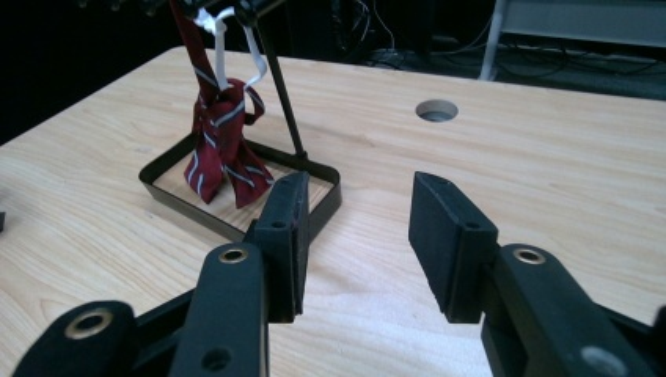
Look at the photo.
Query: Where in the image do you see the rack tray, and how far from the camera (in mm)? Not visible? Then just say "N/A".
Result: x=321, y=206, 286 millimeters
